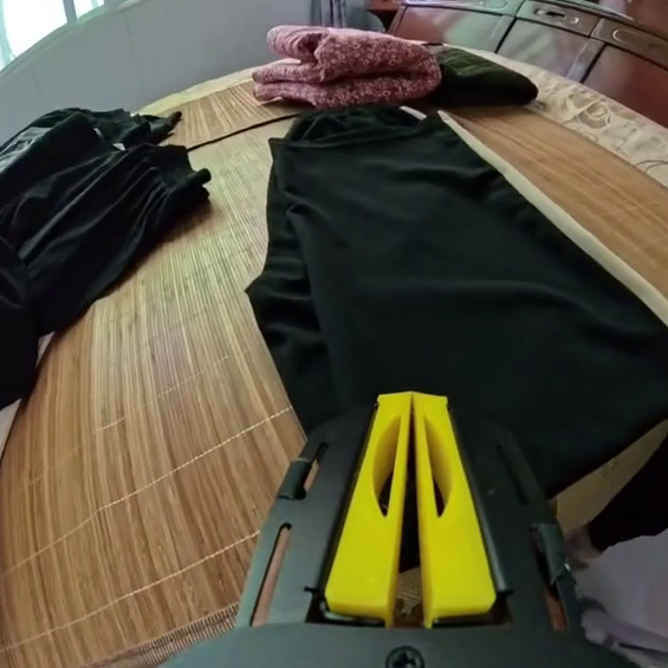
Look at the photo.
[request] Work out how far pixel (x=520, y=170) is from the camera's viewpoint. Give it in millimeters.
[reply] 580 mm
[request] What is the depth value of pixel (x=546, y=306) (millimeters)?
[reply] 314 mm
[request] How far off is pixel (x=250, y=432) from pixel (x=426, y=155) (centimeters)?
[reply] 51.2 cm
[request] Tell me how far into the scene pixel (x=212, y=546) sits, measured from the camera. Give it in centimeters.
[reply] 24.2 cm
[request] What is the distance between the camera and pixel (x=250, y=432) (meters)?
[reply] 0.306 m
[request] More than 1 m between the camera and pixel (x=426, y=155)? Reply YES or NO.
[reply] NO
